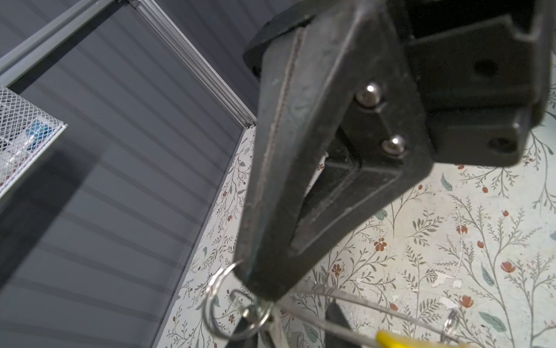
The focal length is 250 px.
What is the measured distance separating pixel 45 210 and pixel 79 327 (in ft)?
0.696

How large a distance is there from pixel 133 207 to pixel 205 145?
25.4 cm

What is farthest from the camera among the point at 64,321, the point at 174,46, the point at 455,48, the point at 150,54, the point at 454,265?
the point at 174,46

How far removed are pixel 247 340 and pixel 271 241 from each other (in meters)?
0.031

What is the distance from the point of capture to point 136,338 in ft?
1.798

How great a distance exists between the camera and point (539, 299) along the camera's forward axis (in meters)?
0.234

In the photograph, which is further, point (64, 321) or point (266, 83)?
point (64, 321)

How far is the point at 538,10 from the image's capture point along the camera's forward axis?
0.057 m

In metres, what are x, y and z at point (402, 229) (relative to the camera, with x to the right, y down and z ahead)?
(0.182, 0.076, 0.352)

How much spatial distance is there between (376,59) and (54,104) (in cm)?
63.0

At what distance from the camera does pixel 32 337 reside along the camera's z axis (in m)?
0.433

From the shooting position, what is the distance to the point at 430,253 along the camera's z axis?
1.030 feet

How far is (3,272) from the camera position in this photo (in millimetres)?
419

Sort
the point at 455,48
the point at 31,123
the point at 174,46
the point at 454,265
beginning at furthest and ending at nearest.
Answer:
1. the point at 174,46
2. the point at 31,123
3. the point at 454,265
4. the point at 455,48

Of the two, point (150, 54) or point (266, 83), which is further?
point (150, 54)

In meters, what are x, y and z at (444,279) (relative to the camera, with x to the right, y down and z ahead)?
(0.203, 0.119, 0.290)

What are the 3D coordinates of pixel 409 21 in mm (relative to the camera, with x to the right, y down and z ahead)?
(42, -45, 76)

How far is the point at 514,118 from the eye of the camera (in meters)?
0.069

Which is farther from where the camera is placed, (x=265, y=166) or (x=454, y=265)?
(x=454, y=265)

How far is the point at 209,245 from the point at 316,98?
1.956 feet

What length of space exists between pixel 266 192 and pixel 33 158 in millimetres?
459

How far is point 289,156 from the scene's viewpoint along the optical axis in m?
0.069

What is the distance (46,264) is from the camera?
1.505 feet
